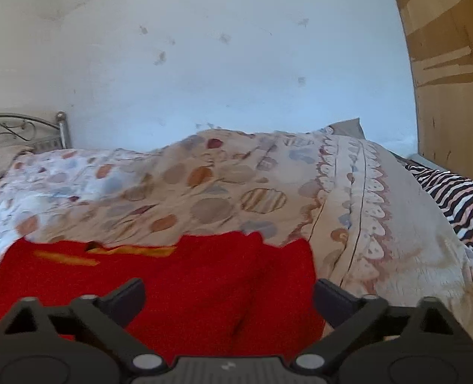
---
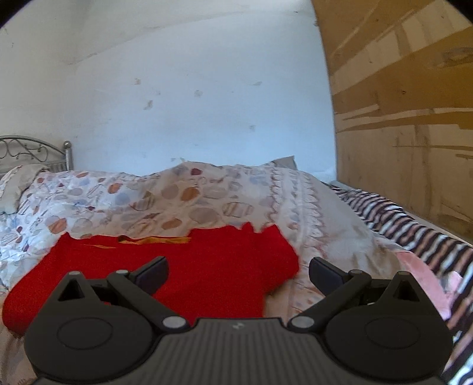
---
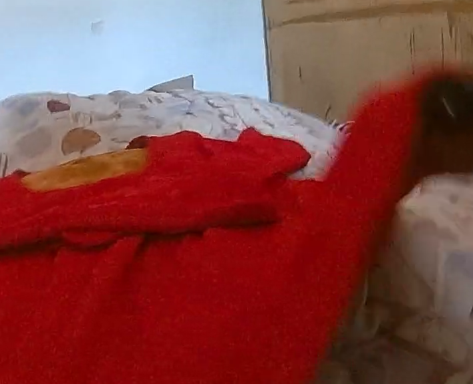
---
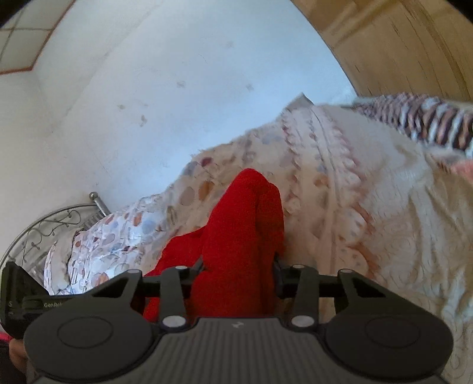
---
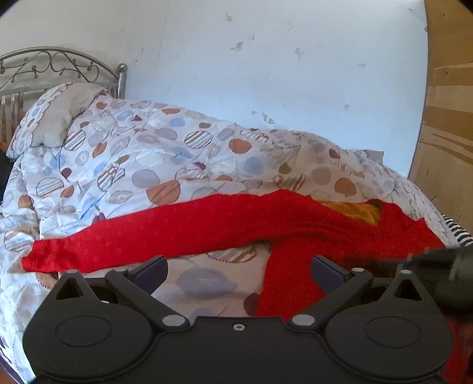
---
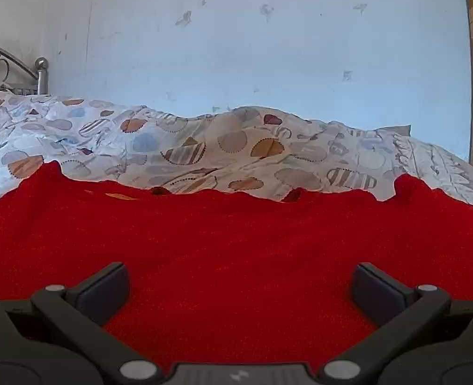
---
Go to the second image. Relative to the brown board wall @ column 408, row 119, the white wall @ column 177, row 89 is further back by 832 mm.
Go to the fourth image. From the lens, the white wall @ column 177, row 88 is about 1336 mm away.
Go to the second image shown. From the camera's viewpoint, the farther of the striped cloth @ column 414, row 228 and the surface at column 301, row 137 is the surface at column 301, row 137.
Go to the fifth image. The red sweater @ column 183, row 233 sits 321 mm from the camera.
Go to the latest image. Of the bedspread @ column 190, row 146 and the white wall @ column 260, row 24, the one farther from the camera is the white wall.
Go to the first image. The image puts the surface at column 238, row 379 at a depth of 47 mm.
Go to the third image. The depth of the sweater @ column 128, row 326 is 266 mm.
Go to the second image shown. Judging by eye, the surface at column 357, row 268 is 255 mm from the camera.
